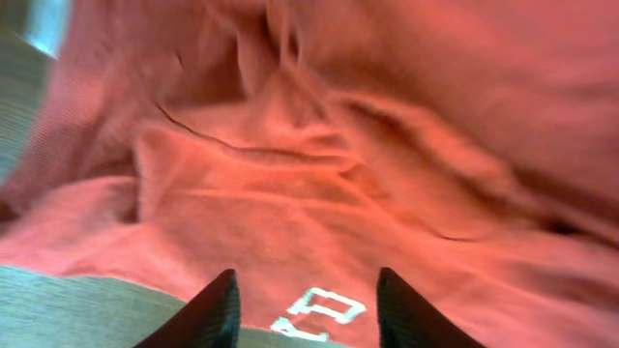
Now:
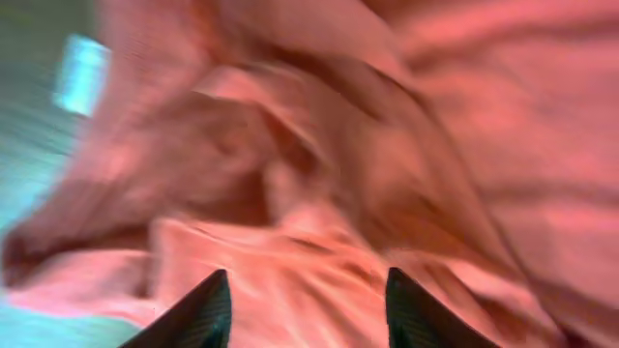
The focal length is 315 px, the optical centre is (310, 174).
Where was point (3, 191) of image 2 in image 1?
out of view
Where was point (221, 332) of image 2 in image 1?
on the gripper
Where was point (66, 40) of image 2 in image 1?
out of view
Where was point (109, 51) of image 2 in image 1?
out of view
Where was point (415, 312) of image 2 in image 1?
on the gripper
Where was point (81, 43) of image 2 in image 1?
out of view
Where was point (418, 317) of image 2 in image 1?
on the gripper
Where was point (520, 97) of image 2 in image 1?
out of view
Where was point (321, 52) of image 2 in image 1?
out of view
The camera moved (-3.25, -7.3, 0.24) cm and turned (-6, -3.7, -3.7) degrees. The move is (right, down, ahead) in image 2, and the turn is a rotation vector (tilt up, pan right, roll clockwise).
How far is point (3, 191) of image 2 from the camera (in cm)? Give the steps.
In image 1: out of view, so can't triangulate
Estimated depth ≈ 16.5 cm
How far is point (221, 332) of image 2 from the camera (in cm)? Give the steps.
In image 1: it moves with the camera, so can't triangulate
Estimated depth ≈ 8.4 cm
